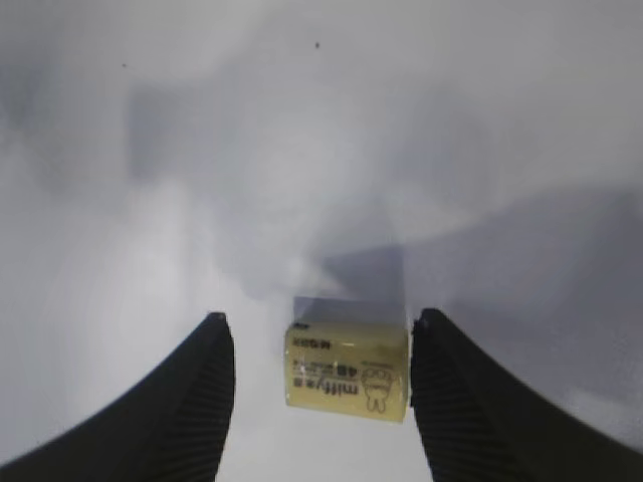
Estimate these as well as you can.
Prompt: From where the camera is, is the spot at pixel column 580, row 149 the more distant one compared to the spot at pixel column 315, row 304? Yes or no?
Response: No.

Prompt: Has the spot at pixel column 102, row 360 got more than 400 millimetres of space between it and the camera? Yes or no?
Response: No.

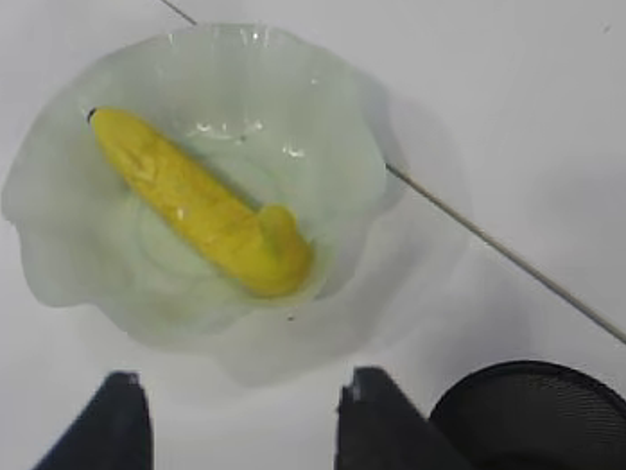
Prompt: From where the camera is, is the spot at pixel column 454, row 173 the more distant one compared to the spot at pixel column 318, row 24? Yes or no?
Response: No.

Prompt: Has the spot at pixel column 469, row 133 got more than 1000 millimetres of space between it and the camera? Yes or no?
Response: No.

